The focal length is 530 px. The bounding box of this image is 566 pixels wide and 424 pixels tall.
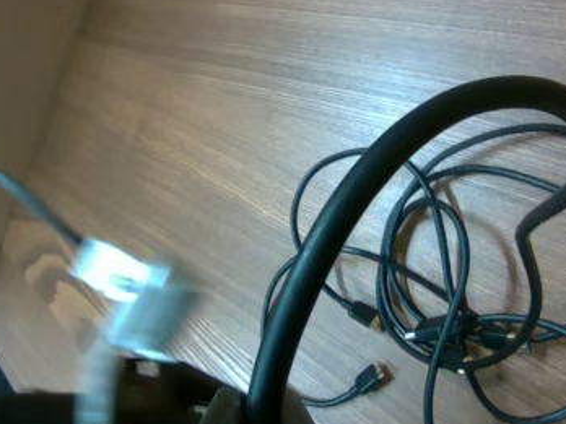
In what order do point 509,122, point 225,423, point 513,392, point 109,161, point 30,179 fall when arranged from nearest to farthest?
point 225,423
point 513,392
point 509,122
point 109,161
point 30,179

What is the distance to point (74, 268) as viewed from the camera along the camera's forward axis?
2.297ft

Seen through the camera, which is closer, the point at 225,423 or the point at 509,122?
the point at 225,423

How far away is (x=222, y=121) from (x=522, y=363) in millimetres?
371

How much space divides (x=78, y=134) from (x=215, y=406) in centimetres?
74.4

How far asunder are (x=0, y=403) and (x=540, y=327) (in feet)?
1.04

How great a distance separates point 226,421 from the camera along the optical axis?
76 millimetres

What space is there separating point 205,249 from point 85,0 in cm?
50.1

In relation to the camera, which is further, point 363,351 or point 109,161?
point 109,161

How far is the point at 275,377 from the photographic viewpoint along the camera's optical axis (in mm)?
84

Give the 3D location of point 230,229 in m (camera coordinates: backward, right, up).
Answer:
(-0.534, -0.054, -0.018)

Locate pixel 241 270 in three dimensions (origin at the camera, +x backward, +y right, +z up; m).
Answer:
(-0.515, -0.041, -0.057)

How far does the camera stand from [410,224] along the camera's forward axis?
1.362 ft

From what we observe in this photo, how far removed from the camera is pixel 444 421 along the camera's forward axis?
37.3 centimetres

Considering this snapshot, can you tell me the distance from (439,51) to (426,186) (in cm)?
11.3

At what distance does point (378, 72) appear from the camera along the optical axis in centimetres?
46.0

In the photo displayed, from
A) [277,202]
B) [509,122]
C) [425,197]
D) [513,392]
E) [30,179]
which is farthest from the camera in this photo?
[30,179]

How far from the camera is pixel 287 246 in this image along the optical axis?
48.6cm

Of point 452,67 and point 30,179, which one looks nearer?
point 452,67

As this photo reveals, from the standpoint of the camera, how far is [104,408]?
224mm

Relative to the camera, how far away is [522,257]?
0.35 meters

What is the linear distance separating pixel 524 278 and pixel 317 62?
0.883 feet

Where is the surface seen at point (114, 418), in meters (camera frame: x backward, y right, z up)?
(-0.218, -0.071, -0.087)
